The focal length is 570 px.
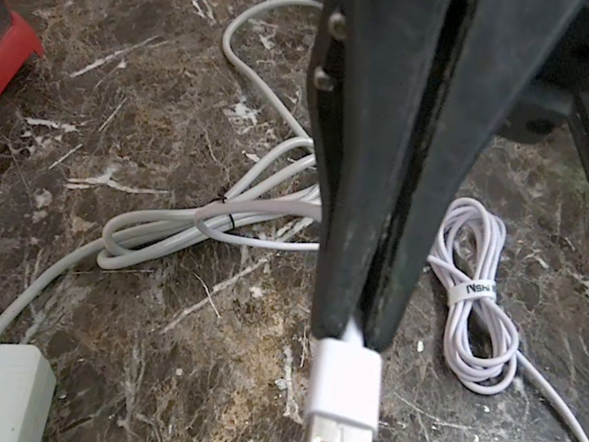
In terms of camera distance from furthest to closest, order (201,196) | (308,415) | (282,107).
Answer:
(282,107)
(201,196)
(308,415)

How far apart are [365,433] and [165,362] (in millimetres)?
241

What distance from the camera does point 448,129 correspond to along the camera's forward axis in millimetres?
111

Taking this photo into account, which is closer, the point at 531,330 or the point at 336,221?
the point at 336,221

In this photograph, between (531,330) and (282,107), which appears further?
(282,107)

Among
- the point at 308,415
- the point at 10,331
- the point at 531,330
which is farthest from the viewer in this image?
the point at 531,330

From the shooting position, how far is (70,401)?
0.30 m

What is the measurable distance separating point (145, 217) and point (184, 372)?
9.3cm

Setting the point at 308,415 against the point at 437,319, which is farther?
the point at 437,319

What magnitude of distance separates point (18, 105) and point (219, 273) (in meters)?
0.22

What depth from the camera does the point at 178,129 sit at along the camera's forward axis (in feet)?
1.46

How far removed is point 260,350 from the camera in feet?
1.07

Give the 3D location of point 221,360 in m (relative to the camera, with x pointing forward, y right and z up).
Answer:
(0.322, -0.042, -0.077)

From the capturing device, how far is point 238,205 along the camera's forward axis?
0.37 m

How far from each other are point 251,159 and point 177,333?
14.5 cm

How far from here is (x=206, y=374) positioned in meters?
0.32

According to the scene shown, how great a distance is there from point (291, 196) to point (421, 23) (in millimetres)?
285

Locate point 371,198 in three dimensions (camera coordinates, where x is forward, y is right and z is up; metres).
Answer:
(0.112, 0.015, 0.003)

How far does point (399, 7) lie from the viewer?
110mm

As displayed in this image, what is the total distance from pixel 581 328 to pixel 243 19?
36.4cm

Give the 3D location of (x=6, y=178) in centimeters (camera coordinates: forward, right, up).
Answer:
(40.1, -19.9, 2.5)

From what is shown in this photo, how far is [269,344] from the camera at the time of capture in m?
0.33

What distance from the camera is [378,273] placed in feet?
0.37
